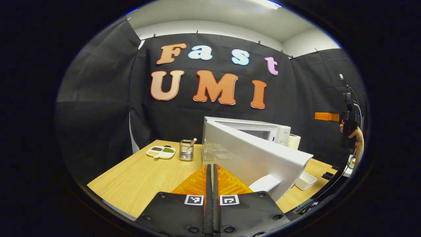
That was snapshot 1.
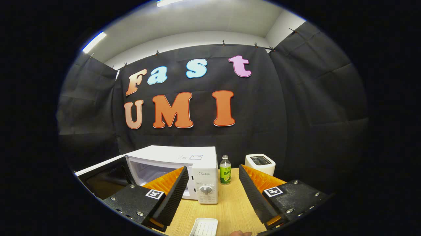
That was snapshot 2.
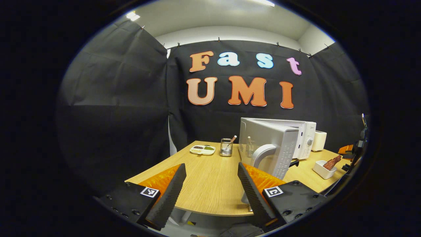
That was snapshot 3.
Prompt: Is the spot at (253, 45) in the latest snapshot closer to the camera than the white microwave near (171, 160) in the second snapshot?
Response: No

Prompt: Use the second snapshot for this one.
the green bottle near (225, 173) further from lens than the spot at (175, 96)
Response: No

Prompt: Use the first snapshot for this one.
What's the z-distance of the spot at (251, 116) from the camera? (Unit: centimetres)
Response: 90.3 cm

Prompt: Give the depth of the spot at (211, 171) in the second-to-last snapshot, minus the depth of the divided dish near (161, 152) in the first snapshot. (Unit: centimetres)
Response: -26.0 cm

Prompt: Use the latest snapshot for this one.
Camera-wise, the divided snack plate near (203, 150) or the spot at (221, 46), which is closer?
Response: The divided snack plate near (203, 150)

